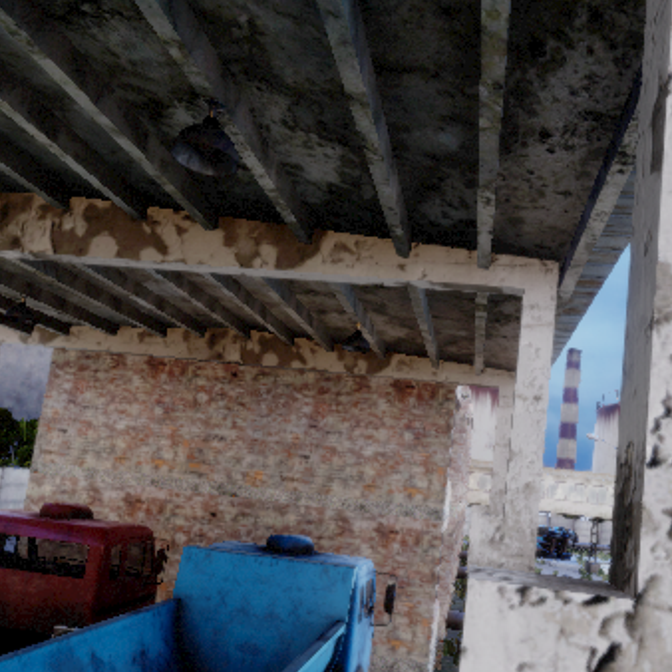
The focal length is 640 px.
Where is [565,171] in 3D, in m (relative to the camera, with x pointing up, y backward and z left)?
(1.46, -5.74, -2.09)

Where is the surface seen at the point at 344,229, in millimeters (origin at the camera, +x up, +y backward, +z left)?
(1314, -8321, -153)

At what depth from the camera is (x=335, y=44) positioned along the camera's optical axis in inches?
174

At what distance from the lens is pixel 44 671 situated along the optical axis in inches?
270

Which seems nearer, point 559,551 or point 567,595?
point 567,595

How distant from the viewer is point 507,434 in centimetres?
1387

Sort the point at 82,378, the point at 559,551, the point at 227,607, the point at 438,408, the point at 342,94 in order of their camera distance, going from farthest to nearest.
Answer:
1. the point at 559,551
2. the point at 82,378
3. the point at 438,408
4. the point at 227,607
5. the point at 342,94

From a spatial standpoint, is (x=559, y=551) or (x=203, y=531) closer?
(x=203, y=531)

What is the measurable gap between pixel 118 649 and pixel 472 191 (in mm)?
7138

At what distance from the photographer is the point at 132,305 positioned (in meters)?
14.7

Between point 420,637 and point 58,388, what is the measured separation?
36.6 ft

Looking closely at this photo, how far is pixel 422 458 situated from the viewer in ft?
48.8

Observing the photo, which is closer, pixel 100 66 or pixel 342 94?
pixel 342 94

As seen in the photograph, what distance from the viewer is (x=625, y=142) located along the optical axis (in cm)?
461

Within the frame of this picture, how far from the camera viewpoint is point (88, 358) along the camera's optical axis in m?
17.4

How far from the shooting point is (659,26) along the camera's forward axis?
5.71 ft

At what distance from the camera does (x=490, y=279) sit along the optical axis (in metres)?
7.68

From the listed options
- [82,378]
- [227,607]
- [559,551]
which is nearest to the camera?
[227,607]

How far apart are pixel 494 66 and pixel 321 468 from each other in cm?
1228

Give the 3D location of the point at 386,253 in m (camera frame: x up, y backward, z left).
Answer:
(0.99, -8.04, -0.66)

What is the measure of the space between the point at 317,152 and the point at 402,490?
10089mm

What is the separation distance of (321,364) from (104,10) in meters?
10.6

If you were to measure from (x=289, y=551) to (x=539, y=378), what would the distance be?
227 inches
